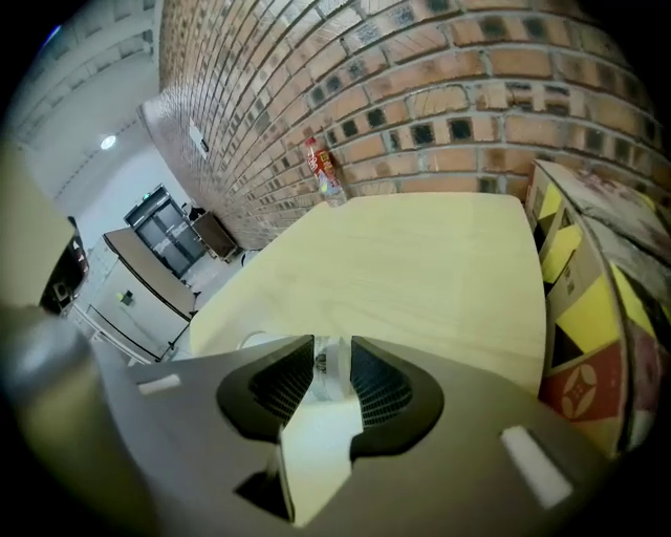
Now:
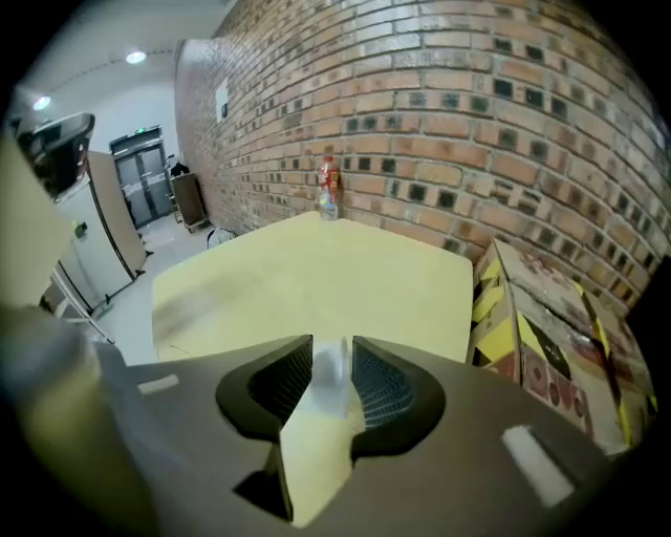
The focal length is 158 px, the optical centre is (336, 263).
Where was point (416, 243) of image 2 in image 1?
[445, 195]
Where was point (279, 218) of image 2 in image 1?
[292, 222]
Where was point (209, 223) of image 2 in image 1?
[241, 249]
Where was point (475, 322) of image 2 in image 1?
[549, 284]
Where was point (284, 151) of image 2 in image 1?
[270, 155]
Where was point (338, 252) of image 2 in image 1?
[354, 238]
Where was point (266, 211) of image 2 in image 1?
[282, 219]
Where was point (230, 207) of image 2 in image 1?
[251, 228]
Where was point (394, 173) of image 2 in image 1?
[386, 123]
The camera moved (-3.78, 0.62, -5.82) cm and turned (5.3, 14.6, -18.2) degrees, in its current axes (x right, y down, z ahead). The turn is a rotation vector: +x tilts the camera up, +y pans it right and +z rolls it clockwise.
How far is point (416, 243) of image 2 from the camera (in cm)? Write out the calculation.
Same point in image 1: (445, 195)
Lens distortion: too large to triangulate
Depth by eye ≈ 40.8 cm
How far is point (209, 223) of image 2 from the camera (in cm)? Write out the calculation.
Same point in image 1: (241, 249)
Lens distortion: too large to triangulate
Depth by eye ≈ 245.1 cm
